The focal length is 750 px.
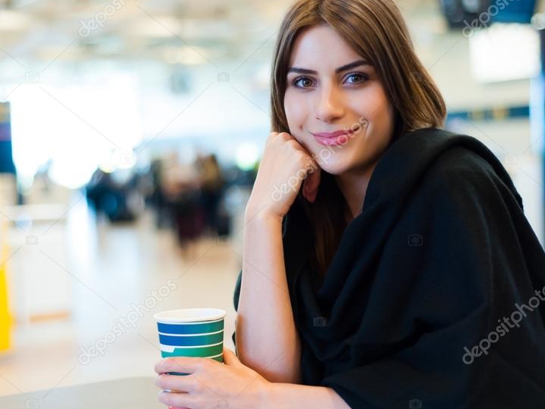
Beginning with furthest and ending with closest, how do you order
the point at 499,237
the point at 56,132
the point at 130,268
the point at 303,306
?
1. the point at 56,132
2. the point at 130,268
3. the point at 303,306
4. the point at 499,237

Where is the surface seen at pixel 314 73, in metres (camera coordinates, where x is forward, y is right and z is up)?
(1.42, 0.08, 0.25)

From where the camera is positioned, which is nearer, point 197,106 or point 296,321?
point 296,321

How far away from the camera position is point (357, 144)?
1.42m

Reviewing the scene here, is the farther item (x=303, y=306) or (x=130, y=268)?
(x=130, y=268)

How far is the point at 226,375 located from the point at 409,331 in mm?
324

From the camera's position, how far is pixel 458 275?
1155mm

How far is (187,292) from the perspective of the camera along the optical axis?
289 inches

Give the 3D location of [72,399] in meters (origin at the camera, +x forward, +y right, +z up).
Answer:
(1.49, -0.39, -0.38)

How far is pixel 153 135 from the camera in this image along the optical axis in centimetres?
2624

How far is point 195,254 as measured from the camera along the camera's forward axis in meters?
11.0

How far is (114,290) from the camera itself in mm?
7686

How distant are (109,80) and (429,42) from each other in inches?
429

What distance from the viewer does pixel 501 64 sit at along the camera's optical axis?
15.7 m

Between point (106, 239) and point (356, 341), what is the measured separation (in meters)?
14.1

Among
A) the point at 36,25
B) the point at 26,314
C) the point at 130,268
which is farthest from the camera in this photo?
the point at 36,25

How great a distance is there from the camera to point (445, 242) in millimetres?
1188

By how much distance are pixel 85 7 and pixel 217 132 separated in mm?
10905

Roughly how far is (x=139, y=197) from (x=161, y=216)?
4993mm

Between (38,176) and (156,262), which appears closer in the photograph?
(156,262)

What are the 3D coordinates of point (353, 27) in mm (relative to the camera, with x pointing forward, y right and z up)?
(1366, 147, 322)

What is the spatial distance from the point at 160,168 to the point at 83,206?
25.4 feet

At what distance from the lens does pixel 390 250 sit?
1.22 m
